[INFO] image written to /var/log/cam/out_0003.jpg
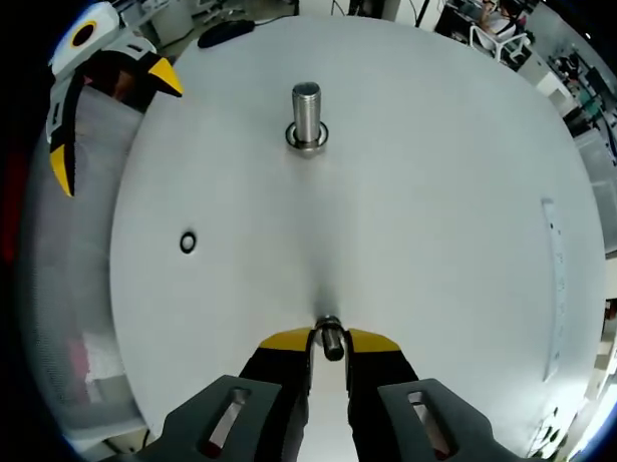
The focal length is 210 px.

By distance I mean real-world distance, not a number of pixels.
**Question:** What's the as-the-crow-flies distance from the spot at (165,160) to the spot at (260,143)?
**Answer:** 4in

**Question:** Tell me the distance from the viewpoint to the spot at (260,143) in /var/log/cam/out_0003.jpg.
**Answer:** 7in

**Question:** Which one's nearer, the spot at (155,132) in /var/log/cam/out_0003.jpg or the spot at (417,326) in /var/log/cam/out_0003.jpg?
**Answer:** the spot at (417,326) in /var/log/cam/out_0003.jpg

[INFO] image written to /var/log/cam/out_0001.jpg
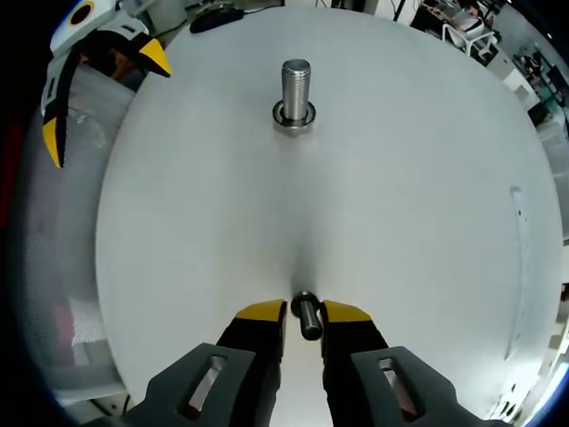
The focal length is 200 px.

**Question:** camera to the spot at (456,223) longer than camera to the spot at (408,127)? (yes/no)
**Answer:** no

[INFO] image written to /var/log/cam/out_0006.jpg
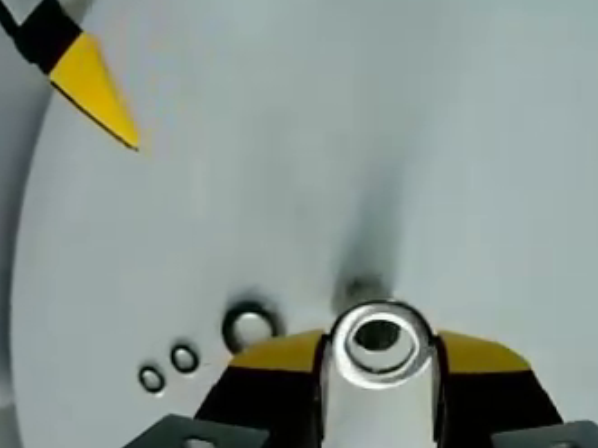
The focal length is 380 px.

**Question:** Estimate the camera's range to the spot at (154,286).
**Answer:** 8in

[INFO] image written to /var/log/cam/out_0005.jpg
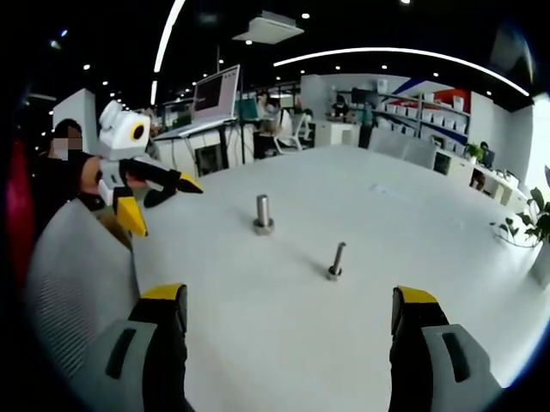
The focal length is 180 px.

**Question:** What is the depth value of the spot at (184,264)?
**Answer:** 10in

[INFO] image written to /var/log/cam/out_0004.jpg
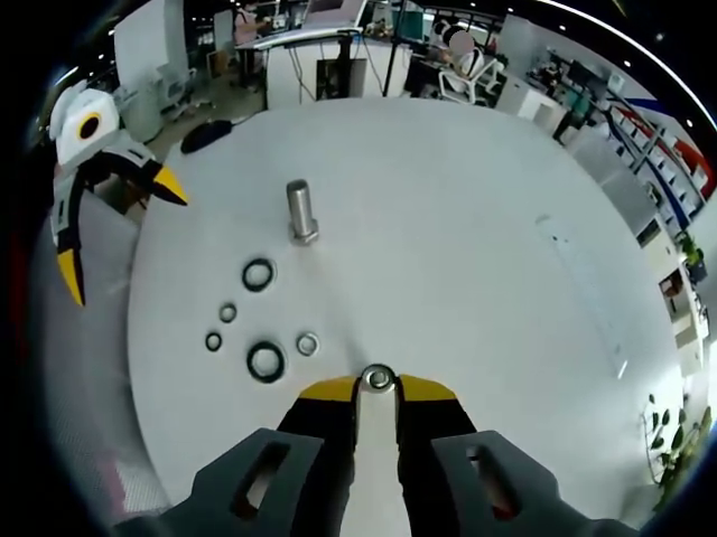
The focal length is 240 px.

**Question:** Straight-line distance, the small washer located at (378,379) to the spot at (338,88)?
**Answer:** 104in

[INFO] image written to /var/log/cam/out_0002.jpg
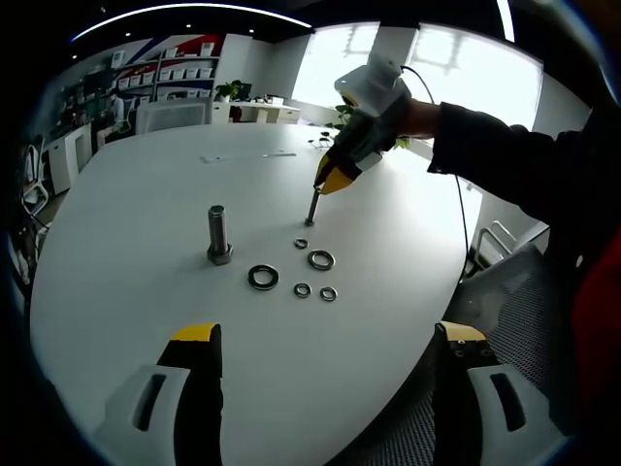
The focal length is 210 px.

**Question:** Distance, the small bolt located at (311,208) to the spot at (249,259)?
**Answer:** 5in

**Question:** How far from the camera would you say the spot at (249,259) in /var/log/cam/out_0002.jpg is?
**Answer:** 9in

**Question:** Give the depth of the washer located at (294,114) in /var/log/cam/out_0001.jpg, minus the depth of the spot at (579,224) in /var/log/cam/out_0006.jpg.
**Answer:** -2in

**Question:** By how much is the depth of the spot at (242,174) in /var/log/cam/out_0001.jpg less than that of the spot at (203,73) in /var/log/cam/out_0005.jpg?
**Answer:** 135in

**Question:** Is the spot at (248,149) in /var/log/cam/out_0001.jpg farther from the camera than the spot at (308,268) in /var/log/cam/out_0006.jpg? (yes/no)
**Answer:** no

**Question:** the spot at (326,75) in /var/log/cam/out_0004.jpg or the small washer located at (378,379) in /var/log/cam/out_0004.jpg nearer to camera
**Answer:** the small washer located at (378,379) in /var/log/cam/out_0004.jpg

